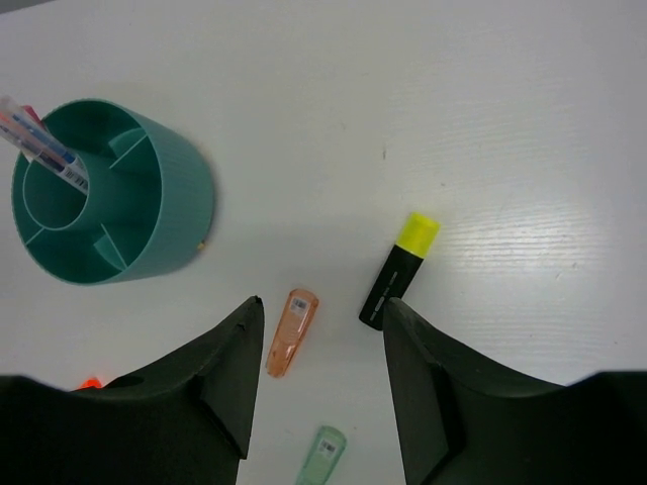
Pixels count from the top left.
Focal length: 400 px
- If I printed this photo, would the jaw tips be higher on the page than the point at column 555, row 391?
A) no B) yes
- B
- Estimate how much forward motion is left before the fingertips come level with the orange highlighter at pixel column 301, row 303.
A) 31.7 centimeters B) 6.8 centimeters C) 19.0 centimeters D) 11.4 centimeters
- D
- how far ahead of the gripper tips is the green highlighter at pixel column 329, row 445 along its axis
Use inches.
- 0.6 inches.
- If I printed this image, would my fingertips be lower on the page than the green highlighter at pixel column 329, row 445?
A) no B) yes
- A
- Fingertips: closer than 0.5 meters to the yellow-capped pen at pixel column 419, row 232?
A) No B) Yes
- B
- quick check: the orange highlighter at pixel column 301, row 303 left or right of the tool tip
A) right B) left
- B
